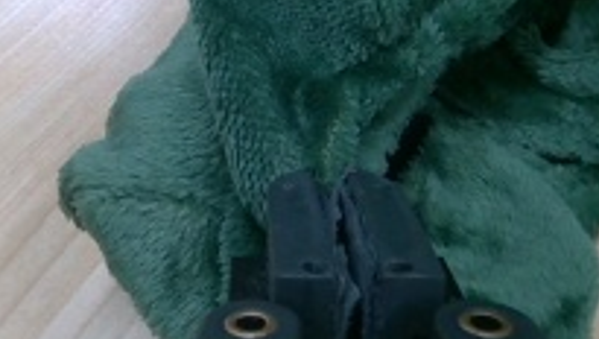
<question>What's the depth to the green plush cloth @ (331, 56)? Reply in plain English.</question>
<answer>The distance from the camera to the green plush cloth @ (331, 56) is 10.8 cm.</answer>
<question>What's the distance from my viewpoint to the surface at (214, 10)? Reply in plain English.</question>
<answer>The depth at the surface at (214, 10) is 9.9 cm.</answer>
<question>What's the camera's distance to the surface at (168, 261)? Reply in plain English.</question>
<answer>From the viewpoint of this photo, the surface at (168, 261) is 10.5 cm away.</answer>
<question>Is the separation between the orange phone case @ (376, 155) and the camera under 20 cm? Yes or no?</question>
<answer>I don't see an orange phone case.</answer>
